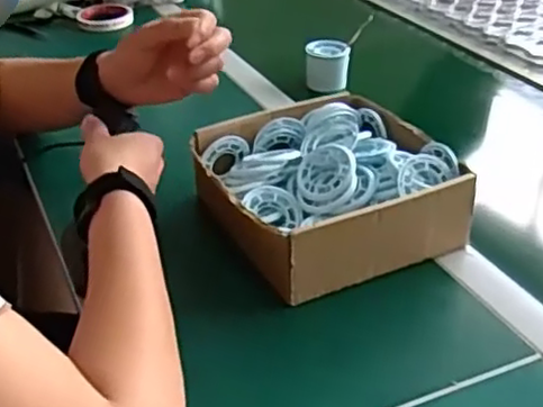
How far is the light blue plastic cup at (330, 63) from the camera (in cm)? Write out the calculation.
Opposite edges: (327, 39), (327, 93)
Physical size ~ 7.0 cm
Size in the image = 93 - 39 = 54 px
Focal length ~ 750 px
Distance = focal length * physical size / size in the image = 750 * 7.0 / 54 = 97.2 cm
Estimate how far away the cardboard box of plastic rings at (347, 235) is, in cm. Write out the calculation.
Opposite edges: (236, 245), (467, 167)
Physical size ~ 22.1 cm
Size in the image = sqrt((467 - 236)**2 + (245 - 167)**2) = 244 px
Distance = focal length * physical size / size in the image = 750 * 22.1 / 244 = 67.9 cm
